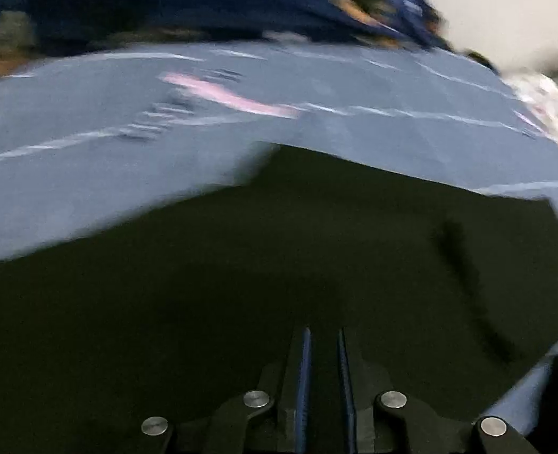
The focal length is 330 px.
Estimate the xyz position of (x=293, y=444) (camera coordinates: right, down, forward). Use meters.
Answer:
(0.002, 0.048, 0.062)

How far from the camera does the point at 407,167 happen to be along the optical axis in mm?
301

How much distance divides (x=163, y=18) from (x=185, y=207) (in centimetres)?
27.1

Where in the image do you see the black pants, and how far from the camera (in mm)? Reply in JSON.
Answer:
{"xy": [213, 294], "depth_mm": 165}

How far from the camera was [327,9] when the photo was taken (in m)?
0.37

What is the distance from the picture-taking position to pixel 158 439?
0.201 ft

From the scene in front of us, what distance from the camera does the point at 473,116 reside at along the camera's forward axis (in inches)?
16.47

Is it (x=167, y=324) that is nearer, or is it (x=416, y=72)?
(x=167, y=324)

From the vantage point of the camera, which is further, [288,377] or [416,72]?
[416,72]

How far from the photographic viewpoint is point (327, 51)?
406mm

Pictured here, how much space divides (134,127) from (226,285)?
176 millimetres

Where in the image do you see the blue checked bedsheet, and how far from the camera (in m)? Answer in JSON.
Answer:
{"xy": [53, 145], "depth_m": 0.229}

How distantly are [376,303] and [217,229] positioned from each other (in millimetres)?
105

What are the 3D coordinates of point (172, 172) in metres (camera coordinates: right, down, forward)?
(-0.081, -0.041, 0.236)

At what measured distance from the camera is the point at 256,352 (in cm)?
15.4

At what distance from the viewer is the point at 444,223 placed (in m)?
0.25

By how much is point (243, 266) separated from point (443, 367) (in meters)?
0.14

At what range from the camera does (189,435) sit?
0.07 metres

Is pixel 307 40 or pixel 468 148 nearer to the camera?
pixel 468 148
